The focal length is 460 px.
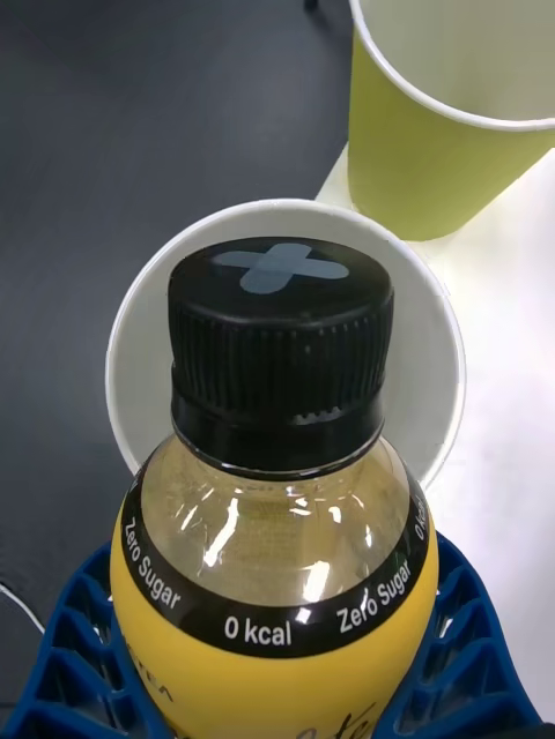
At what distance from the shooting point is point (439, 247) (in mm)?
501

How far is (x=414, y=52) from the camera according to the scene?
441 mm

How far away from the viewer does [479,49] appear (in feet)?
1.374

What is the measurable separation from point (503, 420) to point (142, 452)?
37.9 centimetres

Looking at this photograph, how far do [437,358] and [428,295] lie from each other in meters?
0.040

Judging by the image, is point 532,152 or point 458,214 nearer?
point 532,152

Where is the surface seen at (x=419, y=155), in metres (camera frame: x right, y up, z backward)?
(0.107, 0.162, -0.336)

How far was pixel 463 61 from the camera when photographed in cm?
44.1

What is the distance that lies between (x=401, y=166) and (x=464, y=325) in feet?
0.646

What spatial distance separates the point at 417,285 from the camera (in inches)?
10.81

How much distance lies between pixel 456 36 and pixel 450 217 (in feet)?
0.534

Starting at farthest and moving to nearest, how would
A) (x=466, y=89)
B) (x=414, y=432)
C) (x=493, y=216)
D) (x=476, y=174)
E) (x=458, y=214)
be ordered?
(x=493, y=216) → (x=466, y=89) → (x=458, y=214) → (x=476, y=174) → (x=414, y=432)

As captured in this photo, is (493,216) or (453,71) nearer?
(453,71)

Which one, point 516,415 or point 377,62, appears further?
point 516,415

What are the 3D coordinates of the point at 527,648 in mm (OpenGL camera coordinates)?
(249, -273, -443)

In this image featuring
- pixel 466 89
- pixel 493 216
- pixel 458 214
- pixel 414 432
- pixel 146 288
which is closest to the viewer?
pixel 146 288

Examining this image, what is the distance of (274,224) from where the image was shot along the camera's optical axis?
0.951 ft

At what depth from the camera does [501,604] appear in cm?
44.9

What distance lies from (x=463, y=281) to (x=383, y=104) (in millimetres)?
239

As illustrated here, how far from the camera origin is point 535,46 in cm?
38.0

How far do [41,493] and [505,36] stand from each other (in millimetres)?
629

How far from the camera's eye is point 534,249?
497mm

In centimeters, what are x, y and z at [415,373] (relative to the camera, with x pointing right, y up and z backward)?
(9.7, -0.1, -31.5)
